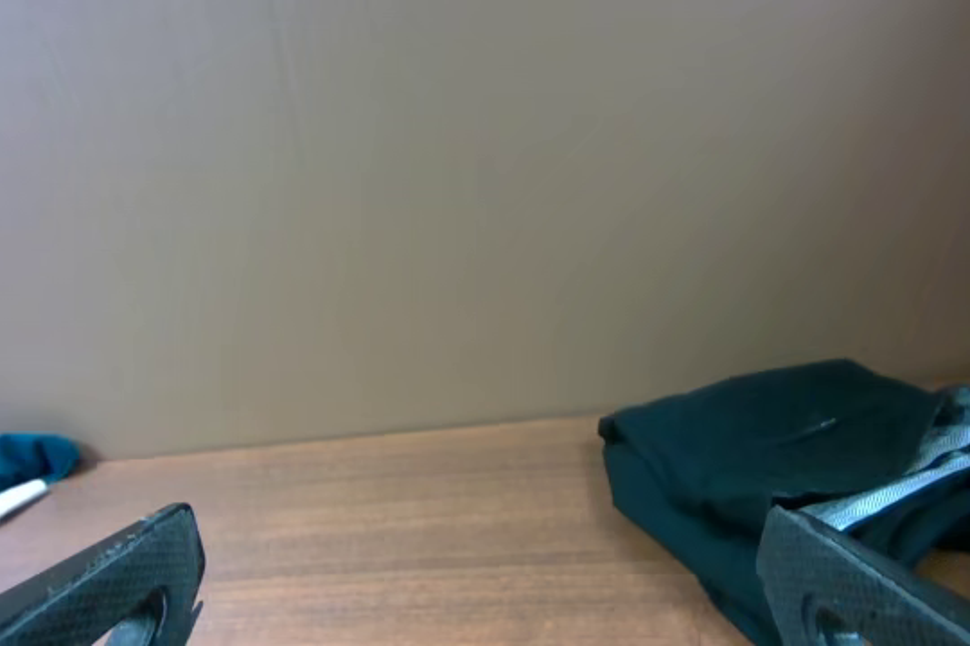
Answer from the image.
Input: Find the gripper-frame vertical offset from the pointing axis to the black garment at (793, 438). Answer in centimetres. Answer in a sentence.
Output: It's 20.5 centimetres down in the gripper's frame.
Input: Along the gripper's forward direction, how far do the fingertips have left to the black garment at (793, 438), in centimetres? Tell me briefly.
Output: Roughly 31.0 centimetres ahead of the tips.
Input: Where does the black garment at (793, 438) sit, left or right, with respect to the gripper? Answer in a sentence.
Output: It's right for the black garment at (793, 438).
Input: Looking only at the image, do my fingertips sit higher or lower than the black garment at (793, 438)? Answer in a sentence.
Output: The fingertips are lower in the image.
